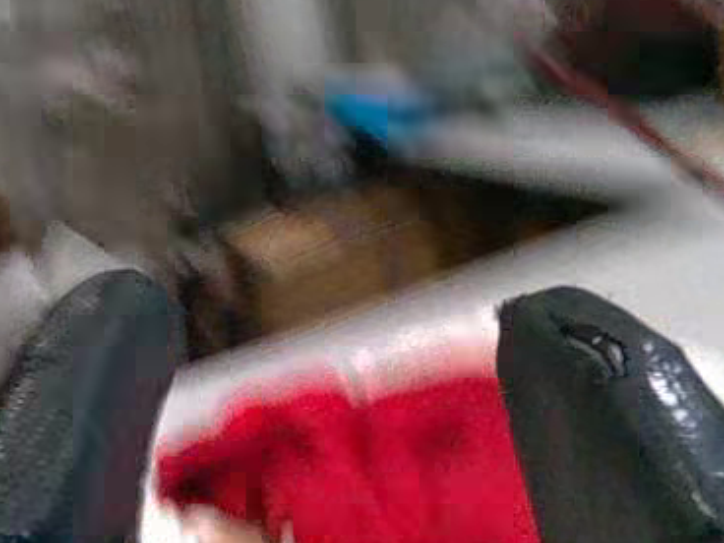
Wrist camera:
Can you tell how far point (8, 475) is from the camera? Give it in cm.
6.0
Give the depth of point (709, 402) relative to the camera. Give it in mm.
73
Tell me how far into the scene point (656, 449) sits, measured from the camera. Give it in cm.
6.9
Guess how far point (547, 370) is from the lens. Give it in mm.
90
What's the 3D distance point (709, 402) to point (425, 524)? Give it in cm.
29.7
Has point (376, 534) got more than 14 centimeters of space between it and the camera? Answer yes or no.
Yes.
